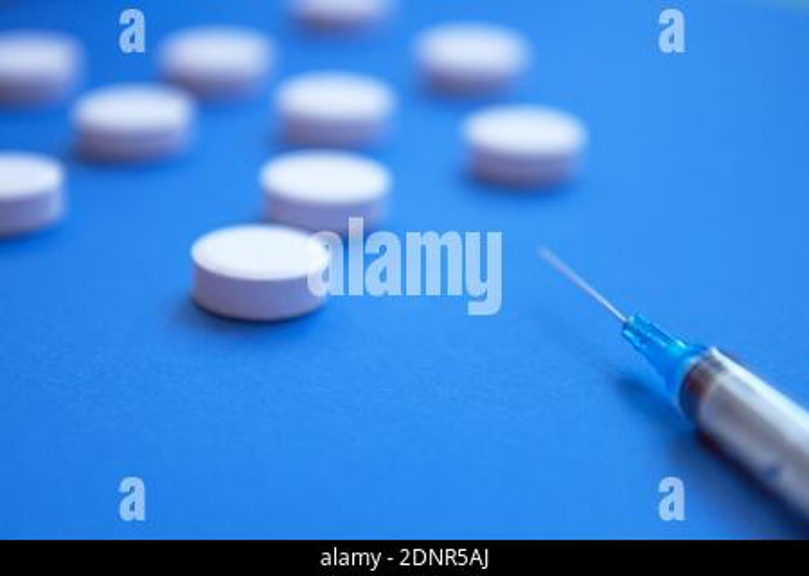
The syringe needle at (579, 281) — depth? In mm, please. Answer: 149
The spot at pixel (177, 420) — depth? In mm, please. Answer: 130
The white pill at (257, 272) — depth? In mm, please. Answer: 142
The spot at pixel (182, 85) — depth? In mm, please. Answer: 191
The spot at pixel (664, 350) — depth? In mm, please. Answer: 132
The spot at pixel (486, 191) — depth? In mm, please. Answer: 169
